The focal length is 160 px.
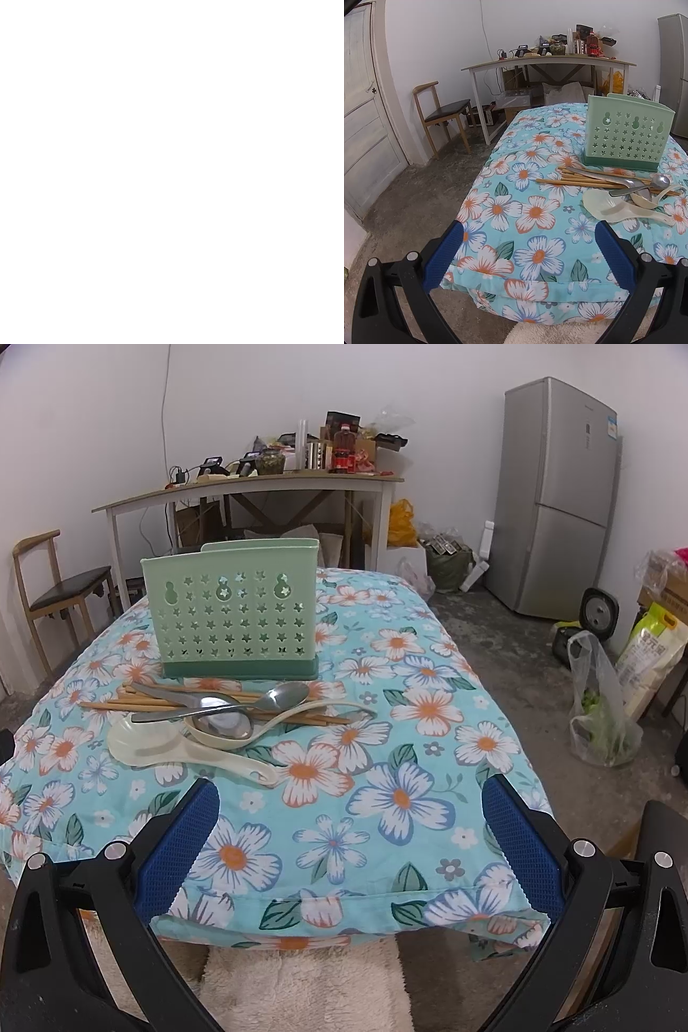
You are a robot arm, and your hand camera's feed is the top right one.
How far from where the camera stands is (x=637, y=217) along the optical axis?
19.3 cm

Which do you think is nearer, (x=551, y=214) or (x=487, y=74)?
(x=551, y=214)

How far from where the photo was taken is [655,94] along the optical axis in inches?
54.52

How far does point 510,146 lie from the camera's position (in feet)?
1.342

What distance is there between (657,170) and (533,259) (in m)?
0.321

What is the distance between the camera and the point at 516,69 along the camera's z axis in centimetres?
162.0

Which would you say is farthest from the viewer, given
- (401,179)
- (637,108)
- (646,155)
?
(401,179)

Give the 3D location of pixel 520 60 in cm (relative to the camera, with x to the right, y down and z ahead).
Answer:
(1.4, -74.8, 91.1)

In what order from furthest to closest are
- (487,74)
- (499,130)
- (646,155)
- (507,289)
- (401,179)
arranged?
(487,74) → (499,130) → (401,179) → (646,155) → (507,289)

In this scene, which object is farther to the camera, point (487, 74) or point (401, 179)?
point (487, 74)

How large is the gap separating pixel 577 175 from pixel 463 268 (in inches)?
9.61

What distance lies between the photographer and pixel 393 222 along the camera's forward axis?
0.903 metres

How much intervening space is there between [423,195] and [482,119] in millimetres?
793

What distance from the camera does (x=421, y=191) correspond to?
1116mm

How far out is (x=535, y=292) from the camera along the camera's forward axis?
150mm

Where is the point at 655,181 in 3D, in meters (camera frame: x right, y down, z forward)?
(0.253, 0.014, 0.218)

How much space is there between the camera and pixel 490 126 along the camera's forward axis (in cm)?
184.7

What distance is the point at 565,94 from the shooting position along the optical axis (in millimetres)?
1377

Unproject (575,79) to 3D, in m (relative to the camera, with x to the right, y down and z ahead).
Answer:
(0.699, -1.133, 1.669)

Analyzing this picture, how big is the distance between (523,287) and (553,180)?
17.9cm

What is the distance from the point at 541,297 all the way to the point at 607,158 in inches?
10.67

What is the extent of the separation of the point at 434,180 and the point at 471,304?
958 millimetres

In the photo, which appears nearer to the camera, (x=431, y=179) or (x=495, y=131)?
(x=431, y=179)
